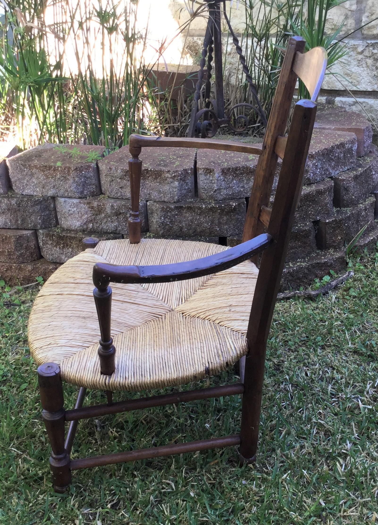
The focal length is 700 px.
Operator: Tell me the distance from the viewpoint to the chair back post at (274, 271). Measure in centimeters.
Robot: 145.7 cm
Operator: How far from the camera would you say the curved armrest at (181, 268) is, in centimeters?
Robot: 135.1 cm
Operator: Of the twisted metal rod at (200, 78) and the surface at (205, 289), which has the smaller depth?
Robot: the surface at (205, 289)
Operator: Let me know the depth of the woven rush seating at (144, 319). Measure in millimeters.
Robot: 1640 mm
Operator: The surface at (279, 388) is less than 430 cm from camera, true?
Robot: yep
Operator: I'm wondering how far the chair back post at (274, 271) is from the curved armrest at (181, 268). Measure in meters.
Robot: 0.220 m
